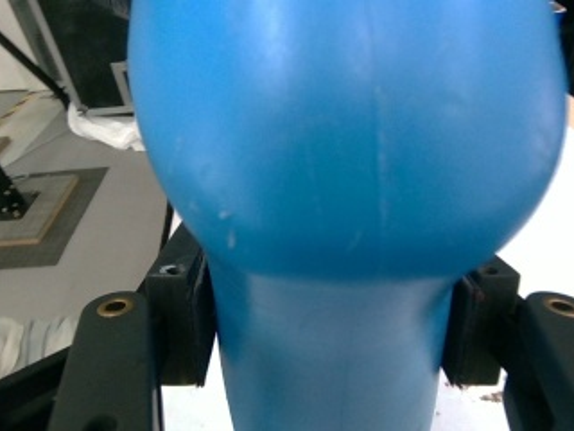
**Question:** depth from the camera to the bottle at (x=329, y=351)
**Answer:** 0.06 meters

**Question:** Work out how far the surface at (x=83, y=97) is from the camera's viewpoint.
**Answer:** 2.00 meters

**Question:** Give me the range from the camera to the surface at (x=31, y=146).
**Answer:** 2.06 meters

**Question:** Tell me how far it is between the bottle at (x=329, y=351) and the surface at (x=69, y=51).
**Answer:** 2.24 meters

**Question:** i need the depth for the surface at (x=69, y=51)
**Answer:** 1.85 meters

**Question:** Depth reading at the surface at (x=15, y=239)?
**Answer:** 1.45 meters

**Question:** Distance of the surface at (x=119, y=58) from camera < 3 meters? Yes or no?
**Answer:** Yes

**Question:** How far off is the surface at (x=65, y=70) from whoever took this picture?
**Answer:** 1.92 meters

